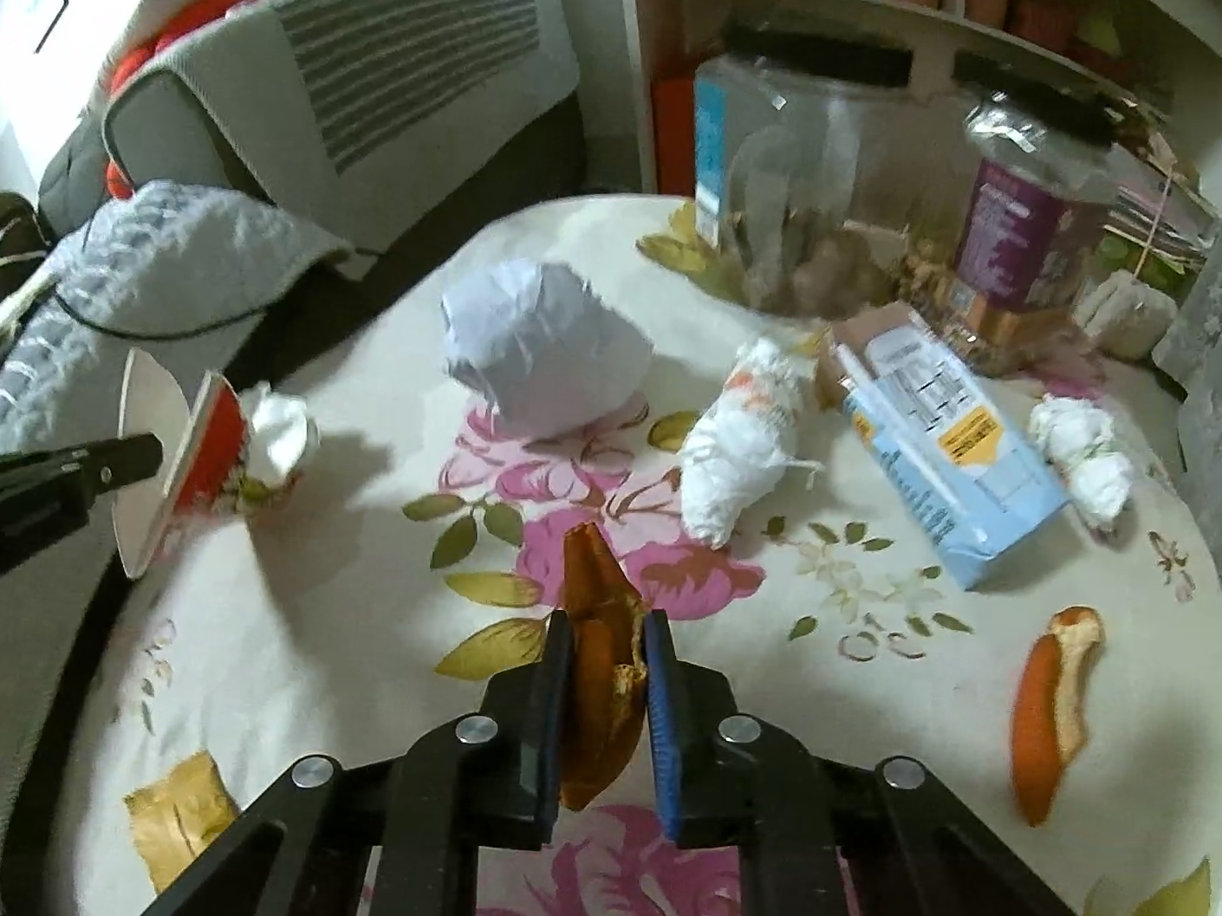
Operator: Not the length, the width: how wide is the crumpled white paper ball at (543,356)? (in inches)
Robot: About 2.4 in
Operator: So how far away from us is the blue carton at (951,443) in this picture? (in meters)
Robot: About 0.184 m
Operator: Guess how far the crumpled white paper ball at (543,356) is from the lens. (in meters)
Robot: About 0.199 m
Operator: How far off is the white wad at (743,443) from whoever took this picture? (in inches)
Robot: About 7.5 in
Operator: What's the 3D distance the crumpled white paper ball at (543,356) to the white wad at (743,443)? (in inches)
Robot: About 3.2 in
